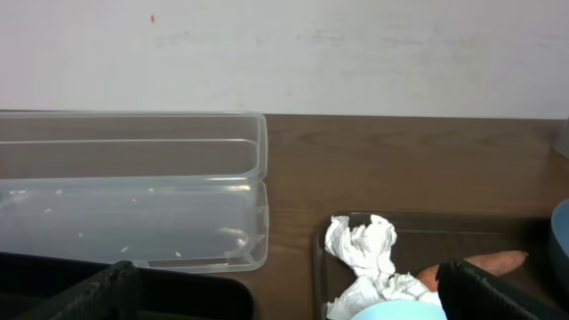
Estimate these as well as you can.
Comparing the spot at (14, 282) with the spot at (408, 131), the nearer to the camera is the spot at (14, 282).
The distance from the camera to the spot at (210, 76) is 591 millimeters.
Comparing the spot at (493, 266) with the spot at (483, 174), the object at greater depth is the spot at (483, 174).
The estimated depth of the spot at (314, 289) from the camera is 278 millimeters.
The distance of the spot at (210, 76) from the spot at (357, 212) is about 380 millimeters.
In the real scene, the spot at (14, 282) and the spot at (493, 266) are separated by 413 millimeters, point to point.
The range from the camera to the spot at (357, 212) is 369 millimeters.
